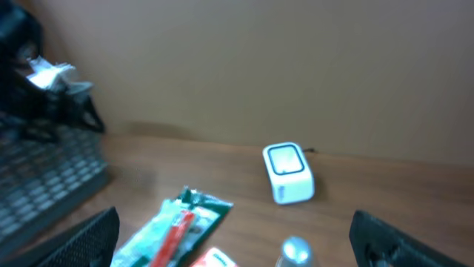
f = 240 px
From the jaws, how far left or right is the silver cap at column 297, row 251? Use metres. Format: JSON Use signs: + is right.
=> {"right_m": 0.065}
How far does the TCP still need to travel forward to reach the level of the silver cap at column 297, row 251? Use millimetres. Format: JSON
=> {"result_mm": 105}
